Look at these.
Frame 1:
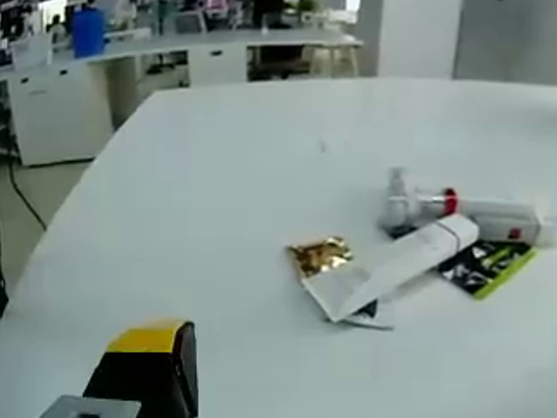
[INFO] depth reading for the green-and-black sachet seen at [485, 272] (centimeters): 32.5
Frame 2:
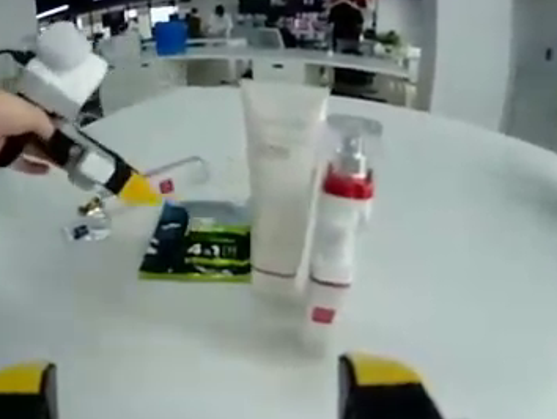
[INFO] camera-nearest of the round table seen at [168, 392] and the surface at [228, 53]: round table seen at [168, 392]
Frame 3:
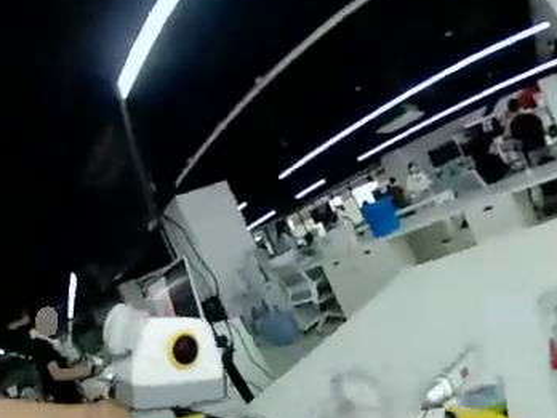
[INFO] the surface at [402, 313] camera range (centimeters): 79.2
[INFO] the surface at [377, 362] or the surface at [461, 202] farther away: surface at [461, 202]
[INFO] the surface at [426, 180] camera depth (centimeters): 532.2
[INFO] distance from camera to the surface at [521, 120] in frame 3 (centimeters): 319.4
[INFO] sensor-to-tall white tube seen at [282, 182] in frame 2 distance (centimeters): 23.8
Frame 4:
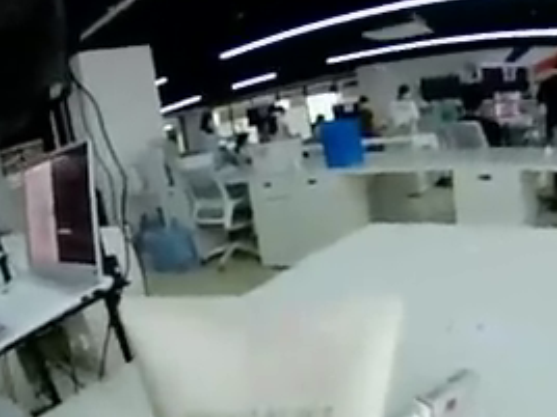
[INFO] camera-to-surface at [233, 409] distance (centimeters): 8.6
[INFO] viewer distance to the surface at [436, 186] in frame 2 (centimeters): 53.1
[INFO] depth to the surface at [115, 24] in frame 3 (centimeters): 190.8
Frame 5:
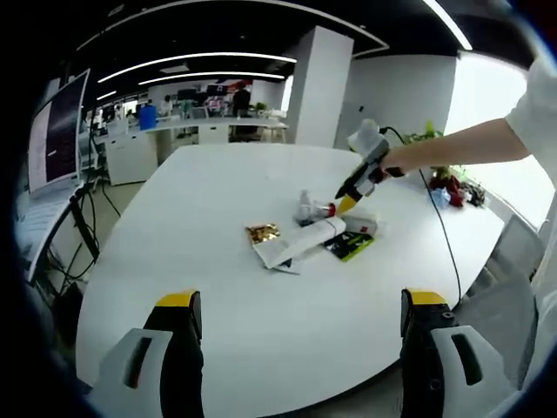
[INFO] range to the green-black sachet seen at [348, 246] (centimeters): 35.9
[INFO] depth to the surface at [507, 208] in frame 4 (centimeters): 219.3
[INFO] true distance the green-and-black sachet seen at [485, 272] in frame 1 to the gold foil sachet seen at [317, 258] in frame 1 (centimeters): 17.4
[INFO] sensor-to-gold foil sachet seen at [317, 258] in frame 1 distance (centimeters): 37.7
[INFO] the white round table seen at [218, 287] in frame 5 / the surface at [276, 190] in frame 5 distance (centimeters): 35.0
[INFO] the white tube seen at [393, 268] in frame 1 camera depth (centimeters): 32.3
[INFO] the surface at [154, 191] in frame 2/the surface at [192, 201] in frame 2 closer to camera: surface at [154, 191] in frame 2
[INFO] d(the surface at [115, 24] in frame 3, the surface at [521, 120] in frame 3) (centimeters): 420.9
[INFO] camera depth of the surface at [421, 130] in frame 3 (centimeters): 574.4
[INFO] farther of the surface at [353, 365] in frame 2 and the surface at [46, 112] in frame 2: surface at [46, 112] in frame 2
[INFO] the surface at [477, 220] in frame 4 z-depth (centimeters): 231.5
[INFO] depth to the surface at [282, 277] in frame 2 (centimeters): 28.1
